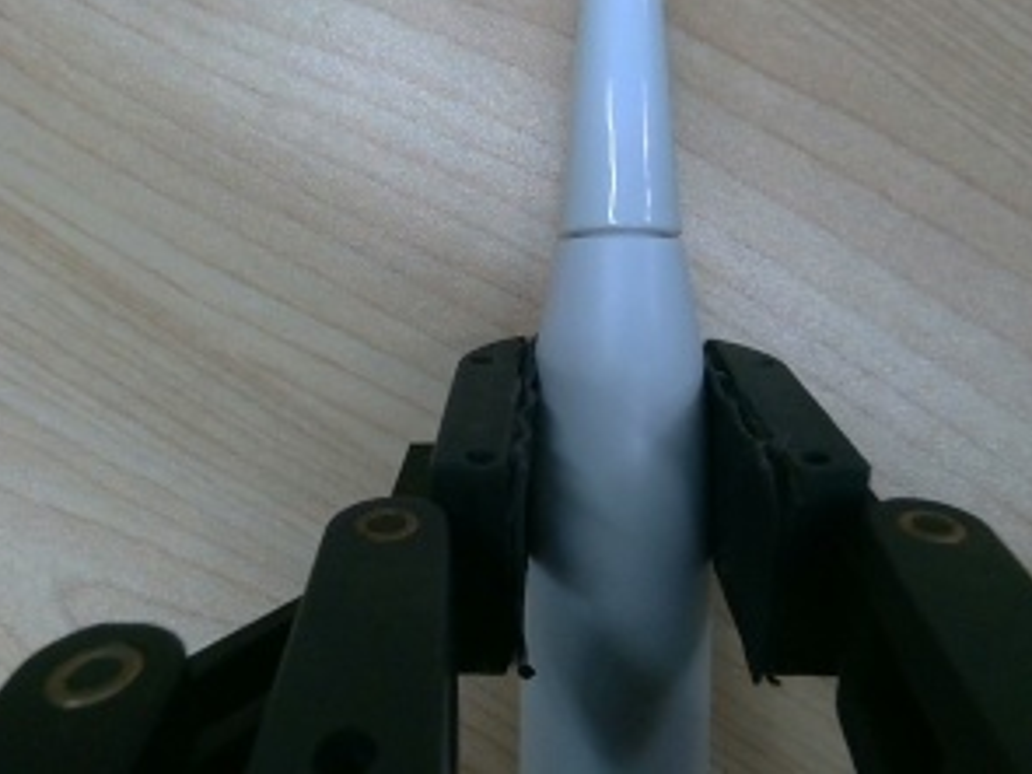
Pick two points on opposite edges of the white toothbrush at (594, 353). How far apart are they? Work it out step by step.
Physical size ≈ 1.9 cm
Edge pixels: (536, 353), (701, 353)
Size in pixels = 701 - 536 = 165 px
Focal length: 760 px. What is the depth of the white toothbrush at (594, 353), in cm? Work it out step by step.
Depth = focal length * physical size / size in pixels = 760 * 1.9 / 165 = 8.8 cm
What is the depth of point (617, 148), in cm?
8.4
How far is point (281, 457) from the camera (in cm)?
11.2
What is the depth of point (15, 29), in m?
0.111
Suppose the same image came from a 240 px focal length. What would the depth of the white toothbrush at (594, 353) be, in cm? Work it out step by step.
Depth = focal length * physical size / size in pixels = 240 * 1.9 / 165 = 2.8 cm
